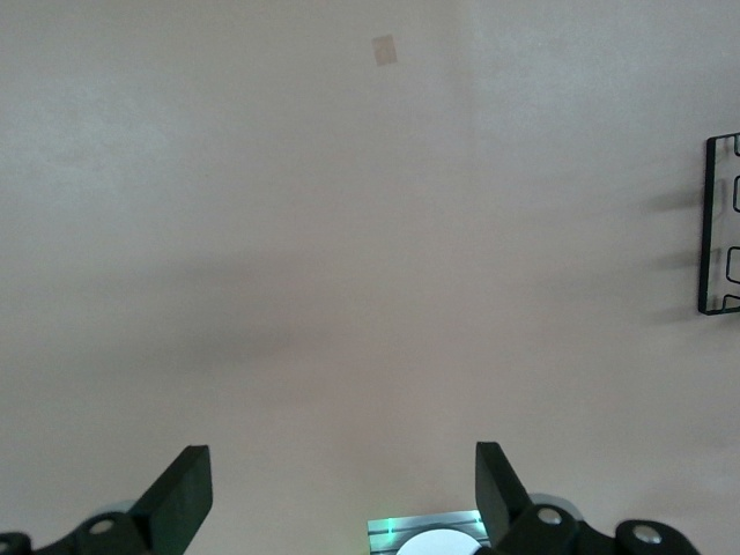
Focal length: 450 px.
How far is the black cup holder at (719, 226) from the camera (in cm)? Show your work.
Physical size ≈ 22.8 cm
Edge pixels: (718, 135), (718, 313)
Size in pixels = 313 - 135 = 178 px
Distance = focal length × physical size / size in pixels = 450 × 22.8 / 178 = 57.6 cm
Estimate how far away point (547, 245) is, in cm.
56.3
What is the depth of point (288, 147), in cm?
52.7
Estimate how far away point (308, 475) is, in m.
0.645
